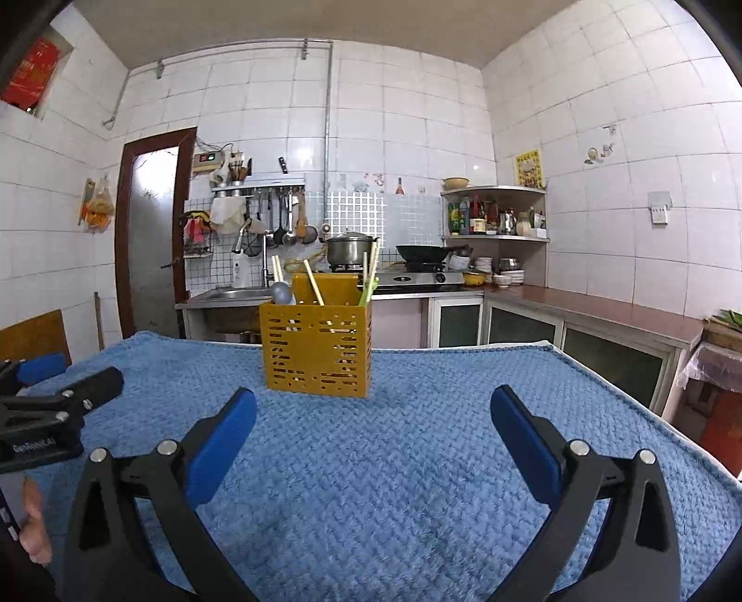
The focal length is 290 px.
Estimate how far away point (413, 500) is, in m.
0.197
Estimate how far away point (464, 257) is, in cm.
184.8
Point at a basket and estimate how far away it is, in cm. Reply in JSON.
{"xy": [315, 348], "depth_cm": 37.9}
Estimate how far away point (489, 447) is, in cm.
26.1
